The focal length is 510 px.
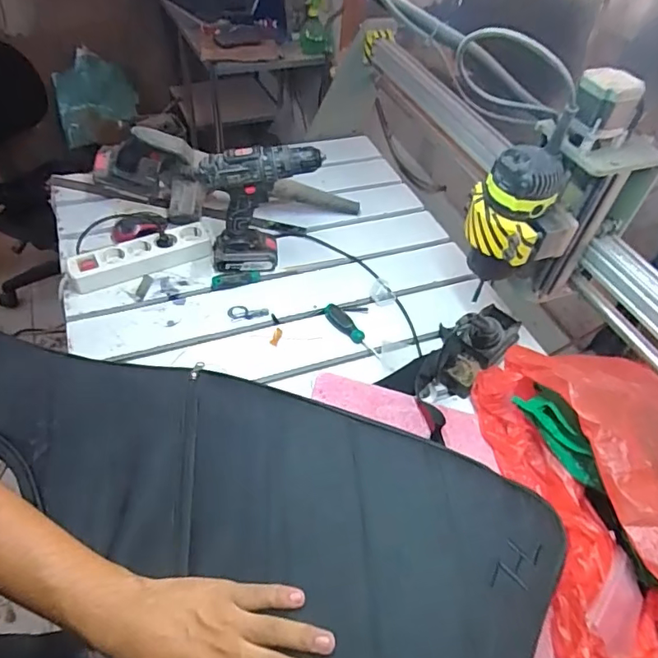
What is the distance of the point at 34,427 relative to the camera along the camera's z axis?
55.9 centimetres

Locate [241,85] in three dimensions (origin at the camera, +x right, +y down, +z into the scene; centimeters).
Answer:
(-34.1, -95.0, 196.7)

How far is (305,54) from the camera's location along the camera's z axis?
5.011 feet

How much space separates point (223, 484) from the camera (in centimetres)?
51.4

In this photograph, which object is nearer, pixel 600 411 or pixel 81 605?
pixel 81 605

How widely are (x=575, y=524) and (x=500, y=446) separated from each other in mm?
122

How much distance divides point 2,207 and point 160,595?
61.53 inches

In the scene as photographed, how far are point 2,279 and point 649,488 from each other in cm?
204.6

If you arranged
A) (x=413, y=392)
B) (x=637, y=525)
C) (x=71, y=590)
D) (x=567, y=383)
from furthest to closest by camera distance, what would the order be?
(x=413, y=392), (x=567, y=383), (x=637, y=525), (x=71, y=590)

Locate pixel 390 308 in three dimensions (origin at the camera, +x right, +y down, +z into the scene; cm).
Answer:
(10.3, -3.5, 84.8)

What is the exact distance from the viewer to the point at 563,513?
1.903 feet

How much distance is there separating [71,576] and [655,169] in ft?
2.338

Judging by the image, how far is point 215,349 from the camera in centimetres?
76.9

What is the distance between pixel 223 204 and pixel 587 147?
67.4cm

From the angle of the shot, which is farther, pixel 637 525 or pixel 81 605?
pixel 637 525

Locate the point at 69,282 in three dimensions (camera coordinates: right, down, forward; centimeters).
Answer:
(-41.6, -7.4, 80.9)

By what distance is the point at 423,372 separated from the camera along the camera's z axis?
0.667 m

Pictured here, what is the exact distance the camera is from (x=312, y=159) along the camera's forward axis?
749 mm

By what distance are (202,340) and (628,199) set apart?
0.606 meters

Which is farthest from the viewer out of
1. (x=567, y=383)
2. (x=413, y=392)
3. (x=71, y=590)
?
(x=413, y=392)

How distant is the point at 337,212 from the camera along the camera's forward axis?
99.0cm

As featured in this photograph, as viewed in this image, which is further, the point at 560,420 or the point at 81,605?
the point at 560,420

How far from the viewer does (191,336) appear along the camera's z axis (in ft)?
2.548
